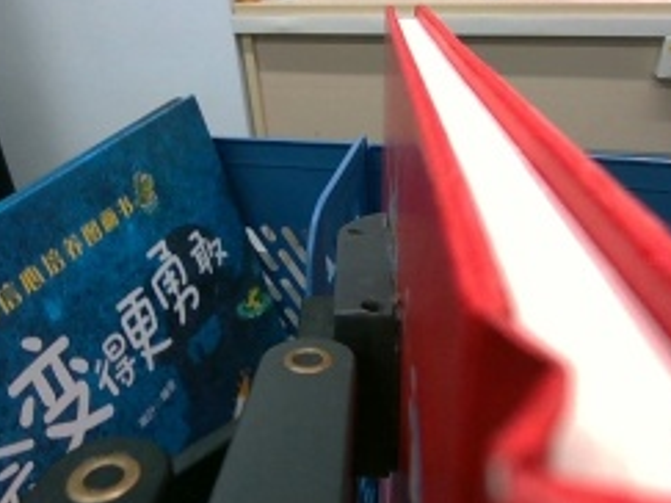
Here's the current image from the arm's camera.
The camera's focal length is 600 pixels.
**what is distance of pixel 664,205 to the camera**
23.8 centimetres

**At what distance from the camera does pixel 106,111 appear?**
160.5 centimetres

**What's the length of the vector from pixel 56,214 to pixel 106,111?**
154.6 centimetres

